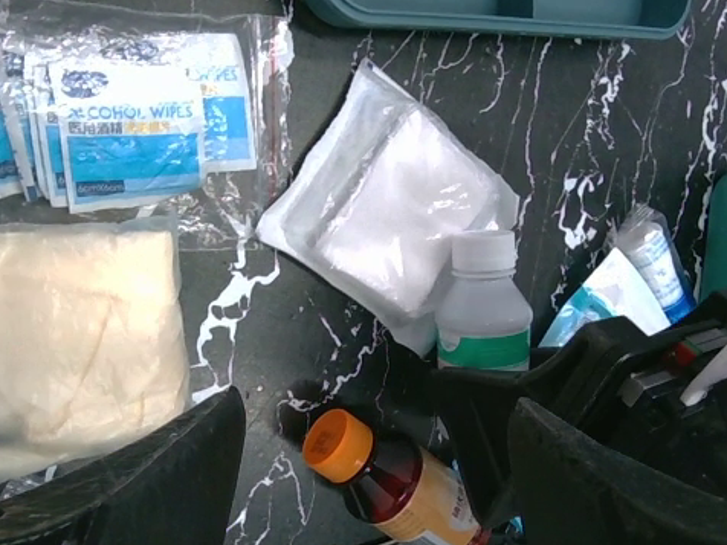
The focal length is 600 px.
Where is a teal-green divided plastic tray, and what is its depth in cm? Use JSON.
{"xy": [565, 0], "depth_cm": 30.0}
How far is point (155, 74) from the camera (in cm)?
20.6
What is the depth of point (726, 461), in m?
0.18
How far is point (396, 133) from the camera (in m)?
0.26
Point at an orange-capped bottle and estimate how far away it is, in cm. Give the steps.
Position in the image: (396, 486)
Edges: (374, 526), (421, 447)
Size in pixels = sqrt((421 - 374)**2 + (526 - 447)**2) = 92 px
Physical size ~ 4.0 cm
Depth = focal length * physical size / size in pixels = 600 * 4.0 / 92 = 26.1 cm
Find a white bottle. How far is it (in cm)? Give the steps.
Position in the image: (484, 315)
Edges: (443, 300), (524, 300)
Size in pixels = 524 - 443 = 81 px
Physical size ~ 3.7 cm
Depth = focal length * physical size / size in pixels = 600 * 3.7 / 81 = 27.4 cm
